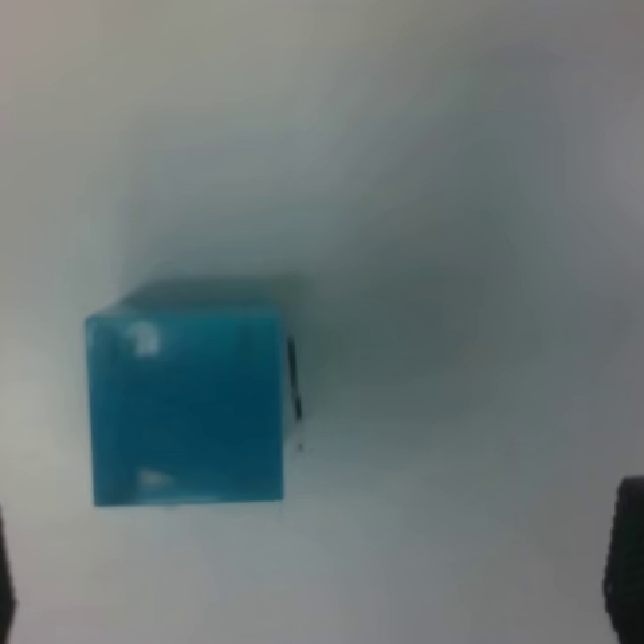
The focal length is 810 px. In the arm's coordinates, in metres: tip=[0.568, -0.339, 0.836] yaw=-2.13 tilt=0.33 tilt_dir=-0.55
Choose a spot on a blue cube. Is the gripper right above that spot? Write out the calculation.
Blue cube: at (187, 409)
Going straight down, the gripper lands at: (291, 466)
Error right in the image ≈ -0.021 m
Error up in the image ≈ 0.011 m
Image right, in the arm's axes = (cos(yaw), sin(yaw)) = (cos(-2.13), sin(-2.13)) = (-0.531, -0.848)
Image up, in the arm's axes = (-sin(yaw), cos(yaw)) = (0.848, -0.531)
Move = error right · image right + error up · image up = -0.021 · (-0.531, -0.848) + 0.011 · (0.848, -0.531) = (0.020, 0.012) m
New position = tip + move = (0.568, -0.339) + (0.020, 0.012) = (0.588, -0.327) m
Distance to move = √(0.020² + 0.012²) = 0.023 m
Lined up (within 0.02 m)? 0.023 ≥ 0.02, so no
